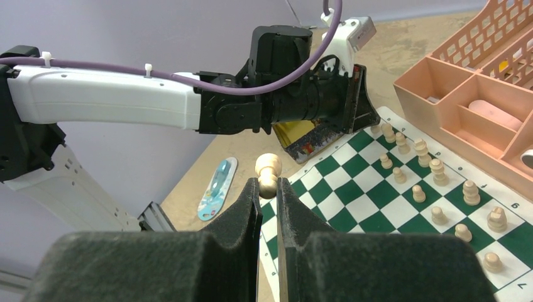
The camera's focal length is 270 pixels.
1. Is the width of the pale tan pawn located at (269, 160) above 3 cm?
no
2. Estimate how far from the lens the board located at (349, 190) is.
44.0 cm
